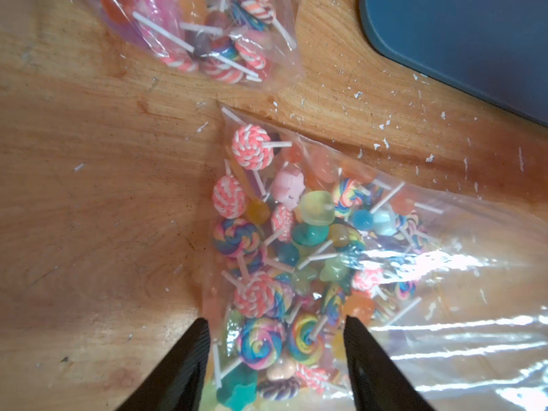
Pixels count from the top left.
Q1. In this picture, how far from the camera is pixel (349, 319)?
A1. Around 9.1 centimetres.

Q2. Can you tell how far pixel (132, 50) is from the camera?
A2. Around 12.8 centimetres.

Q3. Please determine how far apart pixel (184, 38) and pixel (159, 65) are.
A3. 3.0 centimetres

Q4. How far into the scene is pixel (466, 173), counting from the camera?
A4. Somewhere near 23.1 centimetres.

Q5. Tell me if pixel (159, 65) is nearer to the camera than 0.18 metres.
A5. yes

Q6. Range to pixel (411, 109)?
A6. 20.4 centimetres from the camera.

